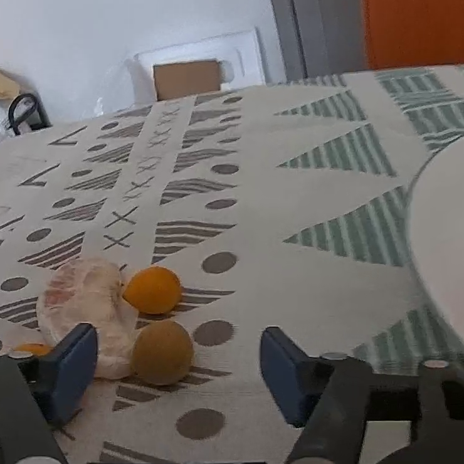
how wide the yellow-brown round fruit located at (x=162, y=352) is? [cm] 2.5 cm.
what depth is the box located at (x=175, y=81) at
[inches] 64.4 in.
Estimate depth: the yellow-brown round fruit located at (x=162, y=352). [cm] 18.5 cm.
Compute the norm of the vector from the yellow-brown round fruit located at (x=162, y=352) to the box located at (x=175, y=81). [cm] 155.5 cm.
